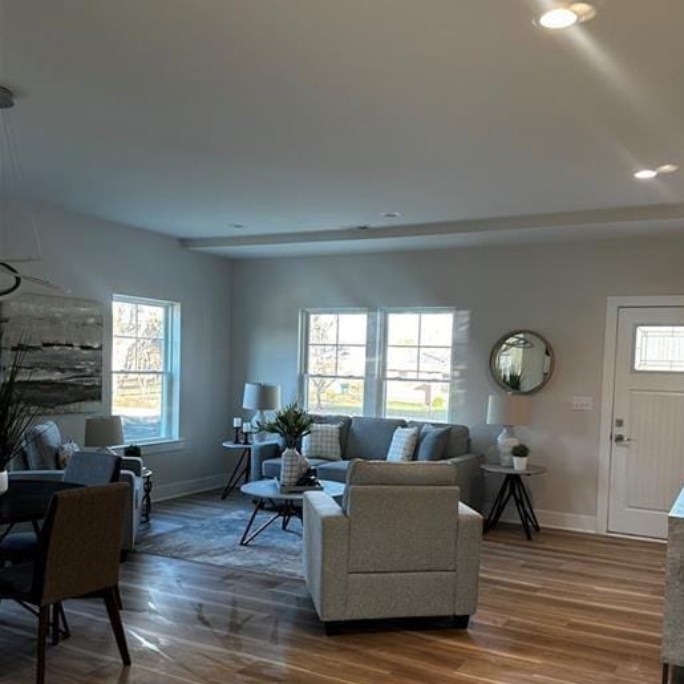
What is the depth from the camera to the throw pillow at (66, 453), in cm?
505.5
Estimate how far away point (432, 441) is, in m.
6.047
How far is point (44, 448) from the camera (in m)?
5.047
